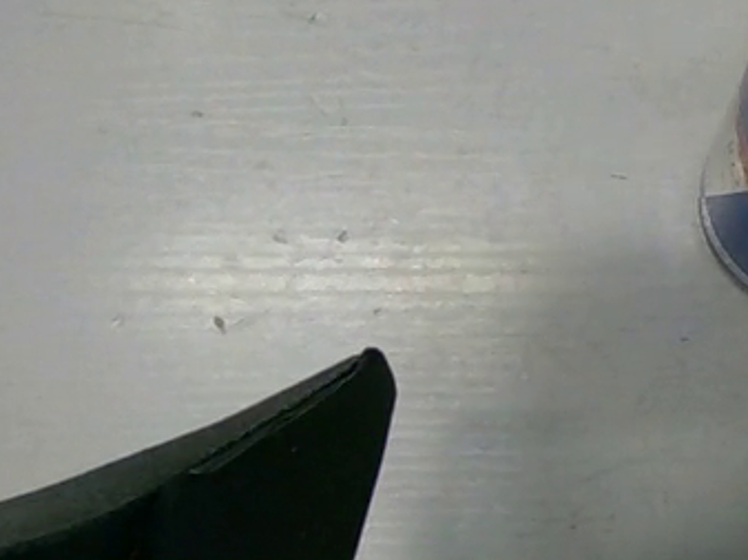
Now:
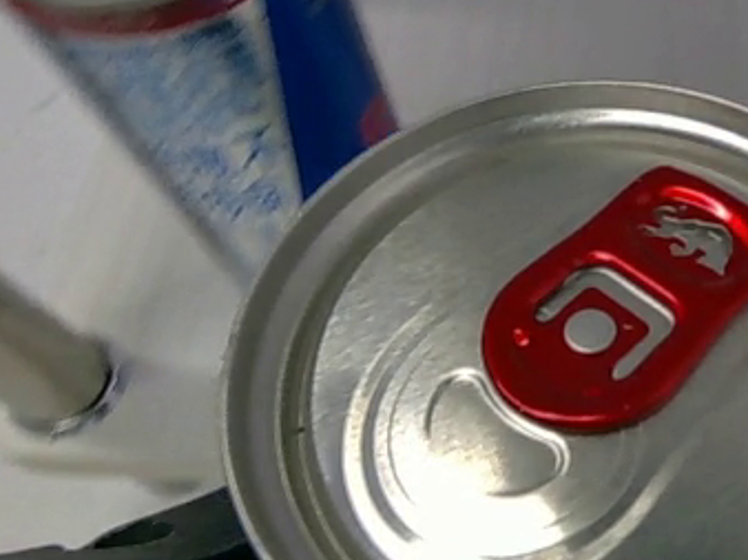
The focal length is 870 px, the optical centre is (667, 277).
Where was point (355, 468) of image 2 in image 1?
moved
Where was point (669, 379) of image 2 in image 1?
moved
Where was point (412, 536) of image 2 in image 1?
moved
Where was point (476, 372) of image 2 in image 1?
moved
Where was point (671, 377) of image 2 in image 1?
moved
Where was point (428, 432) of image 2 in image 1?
moved
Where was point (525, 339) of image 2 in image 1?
moved
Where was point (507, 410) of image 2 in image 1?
moved
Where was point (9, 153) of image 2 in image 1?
out of view
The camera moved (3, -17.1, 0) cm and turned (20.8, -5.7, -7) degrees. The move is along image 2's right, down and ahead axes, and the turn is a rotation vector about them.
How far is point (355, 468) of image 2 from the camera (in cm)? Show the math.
In image 1: it moved, so can't triangulate
Depth by eye ≈ 7.2 cm
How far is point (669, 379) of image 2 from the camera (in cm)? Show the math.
In image 1: it moved, so can't triangulate
Depth by eye ≈ 7.1 cm
